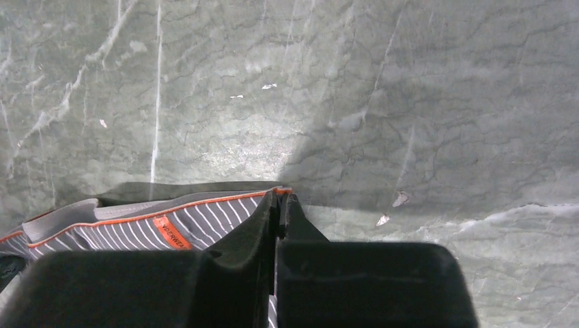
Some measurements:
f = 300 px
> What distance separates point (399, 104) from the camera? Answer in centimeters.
Its depth is about 12.0 cm.
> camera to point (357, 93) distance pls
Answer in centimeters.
Looks like 12.3 cm.
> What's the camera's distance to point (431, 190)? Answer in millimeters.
About 133 mm.
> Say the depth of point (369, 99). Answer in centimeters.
It's roughly 12.2 cm from the lens.
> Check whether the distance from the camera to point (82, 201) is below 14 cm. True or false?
false
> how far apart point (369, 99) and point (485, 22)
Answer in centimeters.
They're about 4.7 cm apart.
